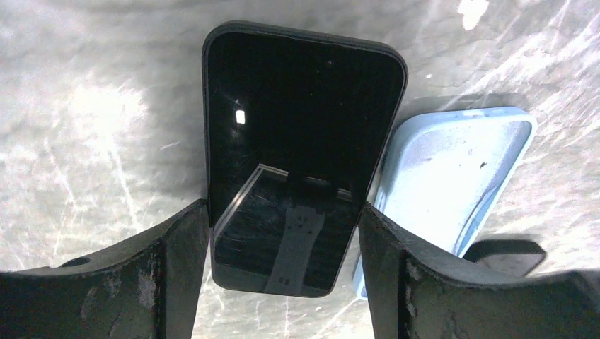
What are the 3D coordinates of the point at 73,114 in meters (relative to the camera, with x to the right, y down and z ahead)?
(-0.083, -0.021, 0.112)

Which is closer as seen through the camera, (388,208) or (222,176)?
(222,176)

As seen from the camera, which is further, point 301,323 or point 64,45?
point 301,323

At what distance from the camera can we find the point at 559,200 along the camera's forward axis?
218 mm

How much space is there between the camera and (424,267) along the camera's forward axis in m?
0.074

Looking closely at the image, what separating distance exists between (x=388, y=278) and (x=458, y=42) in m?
0.099

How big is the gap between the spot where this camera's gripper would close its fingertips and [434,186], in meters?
0.090

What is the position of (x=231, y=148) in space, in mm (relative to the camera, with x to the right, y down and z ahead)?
(-28, -9, 124)

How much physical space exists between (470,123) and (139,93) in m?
0.143

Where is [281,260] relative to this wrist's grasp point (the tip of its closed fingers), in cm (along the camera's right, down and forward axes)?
(-0.3, 2.9, 1.0)

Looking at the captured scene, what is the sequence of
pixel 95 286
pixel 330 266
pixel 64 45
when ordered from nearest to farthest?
pixel 95 286
pixel 64 45
pixel 330 266

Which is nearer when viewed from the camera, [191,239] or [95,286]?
[95,286]

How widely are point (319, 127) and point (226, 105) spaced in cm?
3.6

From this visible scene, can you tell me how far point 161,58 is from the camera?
0.106m

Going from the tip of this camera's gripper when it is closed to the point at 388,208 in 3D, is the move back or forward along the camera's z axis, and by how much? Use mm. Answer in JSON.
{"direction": "forward", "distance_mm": 33}

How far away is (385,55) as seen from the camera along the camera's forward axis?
104 mm

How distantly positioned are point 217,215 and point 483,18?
14.0 centimetres

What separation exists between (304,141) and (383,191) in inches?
2.47

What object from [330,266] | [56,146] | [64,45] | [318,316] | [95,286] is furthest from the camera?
[318,316]

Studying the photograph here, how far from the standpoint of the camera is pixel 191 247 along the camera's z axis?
116mm

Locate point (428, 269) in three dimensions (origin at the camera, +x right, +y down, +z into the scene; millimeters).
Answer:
(31, 23, 72)

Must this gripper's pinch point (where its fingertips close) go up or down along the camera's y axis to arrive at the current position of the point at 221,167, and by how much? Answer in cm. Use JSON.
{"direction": "up", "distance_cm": 1.9}

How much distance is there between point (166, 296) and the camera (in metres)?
0.094

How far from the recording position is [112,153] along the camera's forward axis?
12.5 centimetres

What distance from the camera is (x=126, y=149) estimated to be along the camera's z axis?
125 mm

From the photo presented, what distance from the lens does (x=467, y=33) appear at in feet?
0.403

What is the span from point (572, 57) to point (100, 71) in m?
0.200
